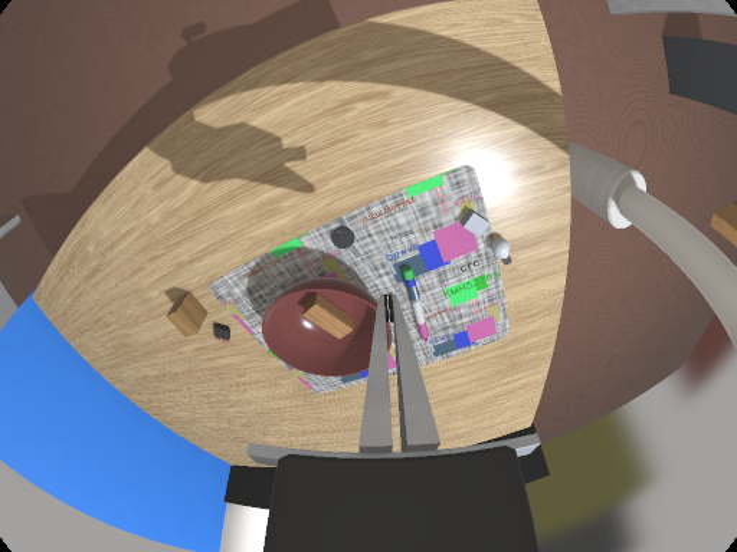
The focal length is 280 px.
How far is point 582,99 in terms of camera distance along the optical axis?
0.770 m

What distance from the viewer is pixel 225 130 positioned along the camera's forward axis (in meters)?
0.237

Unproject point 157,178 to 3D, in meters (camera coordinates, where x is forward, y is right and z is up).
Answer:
(0.259, -0.255, 0.118)

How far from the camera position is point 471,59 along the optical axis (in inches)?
7.90

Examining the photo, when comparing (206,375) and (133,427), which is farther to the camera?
(133,427)

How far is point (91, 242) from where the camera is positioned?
0.300m

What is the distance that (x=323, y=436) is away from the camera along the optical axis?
65.5 centimetres

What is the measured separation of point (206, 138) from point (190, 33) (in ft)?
3.227

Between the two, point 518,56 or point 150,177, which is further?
point 150,177

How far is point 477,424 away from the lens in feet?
2.123

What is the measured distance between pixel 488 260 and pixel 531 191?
10.4cm

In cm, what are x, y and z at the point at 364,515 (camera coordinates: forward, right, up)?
(6.7, -0.1, -7.7)

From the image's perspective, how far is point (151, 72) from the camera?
26.60 inches

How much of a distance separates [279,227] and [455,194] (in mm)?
200

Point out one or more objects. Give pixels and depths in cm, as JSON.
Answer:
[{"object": "block", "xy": [328, 316], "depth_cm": 35.3}, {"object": "marker", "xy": [416, 302], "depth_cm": 36.0}, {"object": "bowl", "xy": [313, 341], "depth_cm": 38.9}, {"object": "key", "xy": [344, 240], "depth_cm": 31.5}, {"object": "plug", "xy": [222, 332], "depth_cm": 39.6}, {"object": "bulb", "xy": [501, 250], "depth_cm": 30.3}]

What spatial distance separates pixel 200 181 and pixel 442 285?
0.325 m

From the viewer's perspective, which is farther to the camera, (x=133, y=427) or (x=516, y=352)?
(x=133, y=427)

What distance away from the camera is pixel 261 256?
1.079 feet
